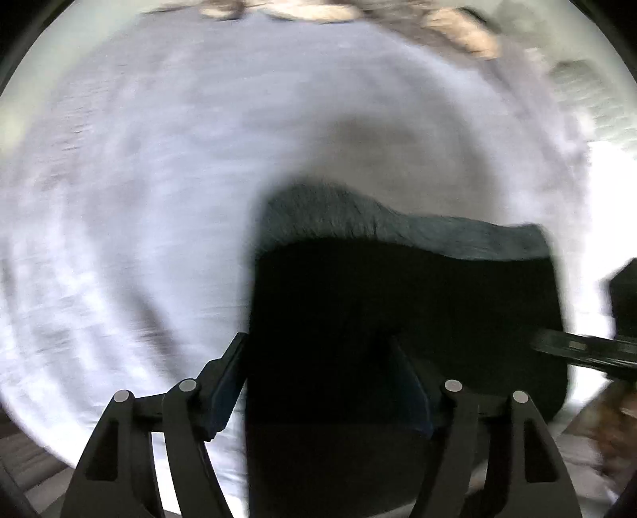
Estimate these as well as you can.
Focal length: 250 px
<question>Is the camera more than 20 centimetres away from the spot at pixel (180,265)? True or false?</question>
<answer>false</answer>
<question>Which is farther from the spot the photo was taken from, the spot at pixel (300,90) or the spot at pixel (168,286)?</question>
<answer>spot at pixel (300,90)</answer>
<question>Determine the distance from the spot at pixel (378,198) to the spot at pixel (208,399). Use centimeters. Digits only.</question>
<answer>19.4</answer>
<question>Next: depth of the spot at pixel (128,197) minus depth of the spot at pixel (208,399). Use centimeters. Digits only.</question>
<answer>8.9</answer>
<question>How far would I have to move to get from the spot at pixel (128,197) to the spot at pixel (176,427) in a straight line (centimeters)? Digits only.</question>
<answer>19.7</answer>
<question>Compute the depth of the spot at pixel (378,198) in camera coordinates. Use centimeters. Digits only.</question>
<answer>20.4</answer>
